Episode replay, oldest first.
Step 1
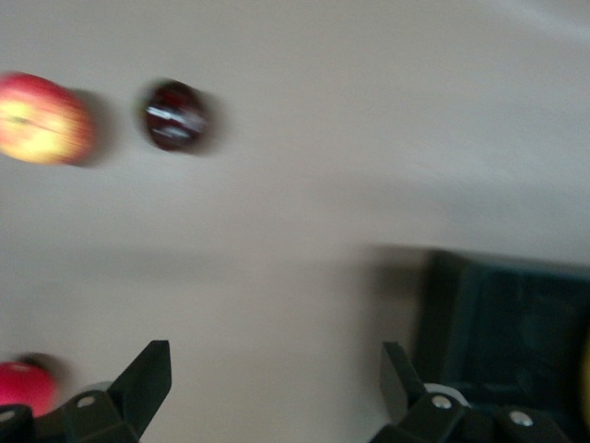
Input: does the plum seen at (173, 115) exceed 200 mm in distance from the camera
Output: Yes.
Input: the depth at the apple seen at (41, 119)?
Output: 286 mm.
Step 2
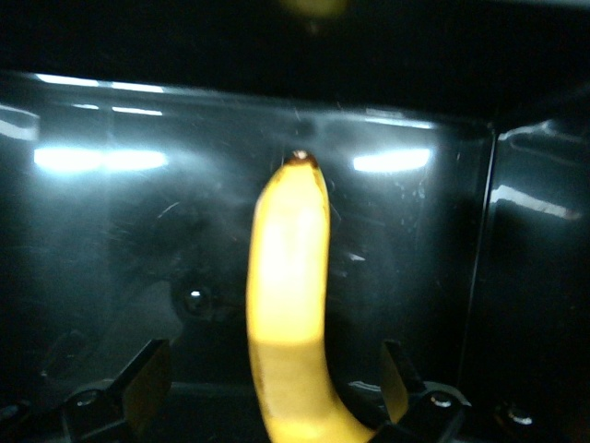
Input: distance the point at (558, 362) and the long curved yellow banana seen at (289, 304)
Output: 114 mm.
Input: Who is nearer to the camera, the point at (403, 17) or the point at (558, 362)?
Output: The point at (403, 17).
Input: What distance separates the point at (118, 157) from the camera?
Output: 185 mm.
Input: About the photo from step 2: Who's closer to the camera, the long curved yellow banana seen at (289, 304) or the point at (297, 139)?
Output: The long curved yellow banana seen at (289, 304).
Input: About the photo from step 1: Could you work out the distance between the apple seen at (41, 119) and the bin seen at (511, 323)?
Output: 483 mm.
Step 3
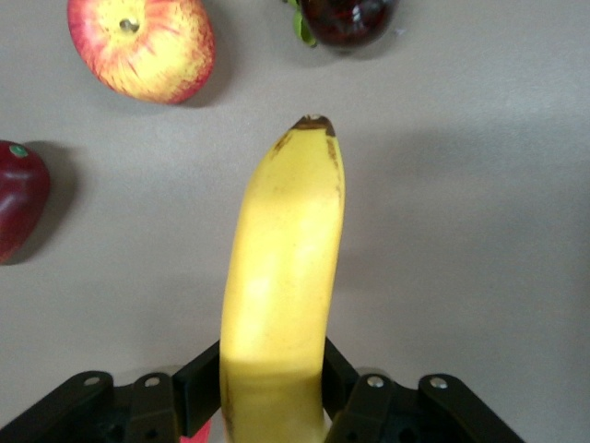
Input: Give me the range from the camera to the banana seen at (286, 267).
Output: 108 mm.
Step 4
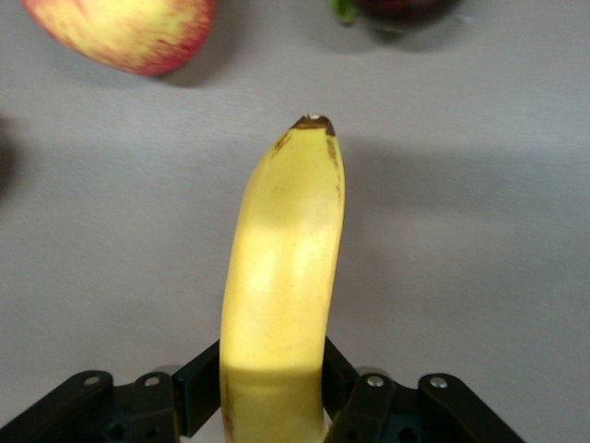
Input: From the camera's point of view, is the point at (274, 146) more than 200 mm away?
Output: No.
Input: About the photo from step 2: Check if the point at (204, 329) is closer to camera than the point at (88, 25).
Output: No.
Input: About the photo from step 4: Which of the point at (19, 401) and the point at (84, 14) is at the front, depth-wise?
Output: The point at (84, 14).
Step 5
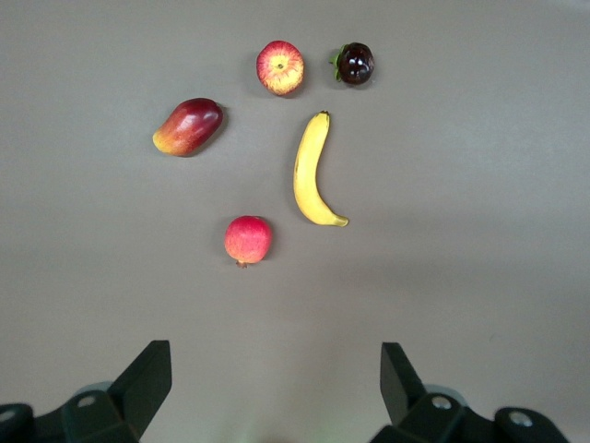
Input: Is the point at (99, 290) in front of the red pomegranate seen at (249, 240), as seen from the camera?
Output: No.
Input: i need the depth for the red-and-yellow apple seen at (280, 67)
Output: 530 mm.
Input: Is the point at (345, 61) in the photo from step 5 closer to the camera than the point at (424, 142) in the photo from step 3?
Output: No.
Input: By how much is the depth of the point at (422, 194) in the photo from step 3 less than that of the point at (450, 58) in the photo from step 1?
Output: 90 mm.
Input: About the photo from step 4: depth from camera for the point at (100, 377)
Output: 102 mm.
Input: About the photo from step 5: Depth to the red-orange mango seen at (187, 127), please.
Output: 557 mm.
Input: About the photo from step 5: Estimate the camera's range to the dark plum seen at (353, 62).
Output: 537 mm.
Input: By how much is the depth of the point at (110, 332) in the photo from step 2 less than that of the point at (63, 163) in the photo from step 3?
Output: 70 mm.
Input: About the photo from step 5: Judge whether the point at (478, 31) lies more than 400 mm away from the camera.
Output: Yes.
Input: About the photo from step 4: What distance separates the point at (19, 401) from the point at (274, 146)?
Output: 249 mm.
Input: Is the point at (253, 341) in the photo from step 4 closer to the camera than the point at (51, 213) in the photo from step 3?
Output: Yes.
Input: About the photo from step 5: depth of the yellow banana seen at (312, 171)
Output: 583 mm.
